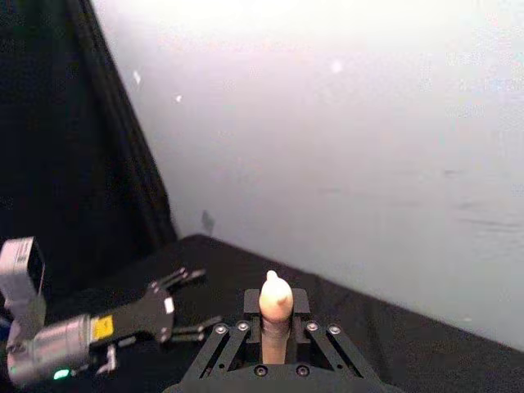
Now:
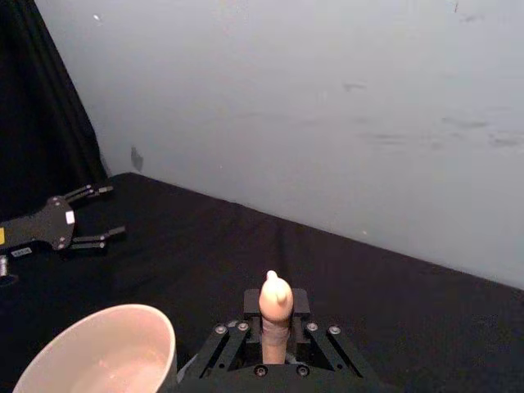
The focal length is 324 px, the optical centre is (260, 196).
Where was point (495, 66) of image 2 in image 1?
out of view
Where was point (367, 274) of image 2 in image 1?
[482, 375]
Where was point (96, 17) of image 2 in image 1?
[176, 98]
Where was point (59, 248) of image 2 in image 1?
[162, 340]
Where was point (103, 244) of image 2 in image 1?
[201, 336]
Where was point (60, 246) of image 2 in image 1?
[163, 337]
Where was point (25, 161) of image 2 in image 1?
[107, 224]
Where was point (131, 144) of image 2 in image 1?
[203, 208]
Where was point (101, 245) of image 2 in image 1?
[200, 337]
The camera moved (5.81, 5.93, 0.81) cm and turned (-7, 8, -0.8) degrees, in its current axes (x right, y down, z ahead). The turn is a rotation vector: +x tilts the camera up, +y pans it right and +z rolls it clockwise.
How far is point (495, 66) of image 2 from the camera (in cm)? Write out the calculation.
Same point in image 1: out of view, so can't triangulate
Estimated depth ≈ 28.4 cm
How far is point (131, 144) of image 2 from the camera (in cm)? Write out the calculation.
Same point in image 1: (203, 208)
Lens distortion: small
Without the rotation = (203, 208) rotated by (7, -8, 0.8) degrees = (155, 167)
Shift in x = 155 − 131 = 24 px
Pixels from centre = 155 − 260 = -105 px
Depth = (focal length × move right − pixels from centre × move ahead) ÷ shift = (324 × 5.81 − (-105) × 0.81) ÷ 24 = (1882.44 − (-85.05)) ÷ 24 = 1967.49 ÷ 24 = 82.0 cm
